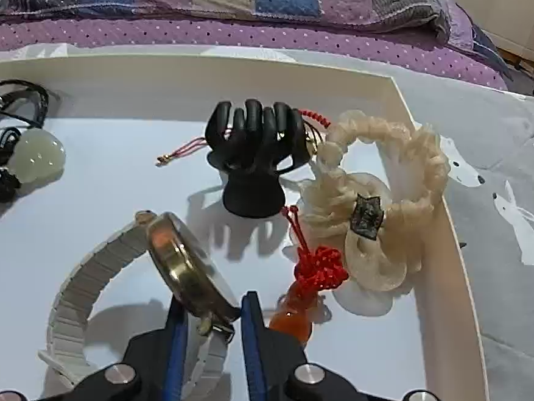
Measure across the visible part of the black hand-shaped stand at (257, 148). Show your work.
Actual size ~ 5.7 cm
Endpoints: (252, 99), (265, 218)
Size in the image = sqrt((265 - 252)**2 + (218 - 99)**2) = 120 px
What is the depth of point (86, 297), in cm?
13.6
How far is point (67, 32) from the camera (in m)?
0.87
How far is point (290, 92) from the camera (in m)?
0.22
